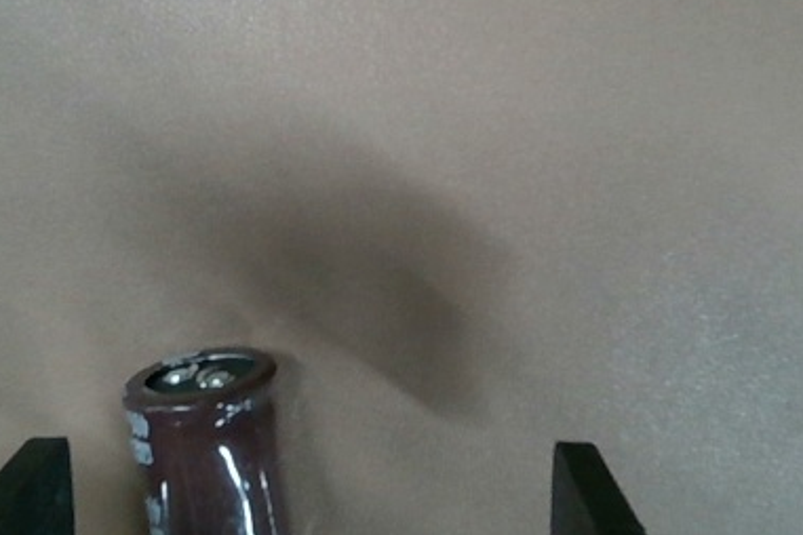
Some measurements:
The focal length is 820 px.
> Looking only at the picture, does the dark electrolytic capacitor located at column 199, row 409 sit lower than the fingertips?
No.
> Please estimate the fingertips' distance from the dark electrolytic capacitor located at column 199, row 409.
Around 33 millimetres, I'd say.
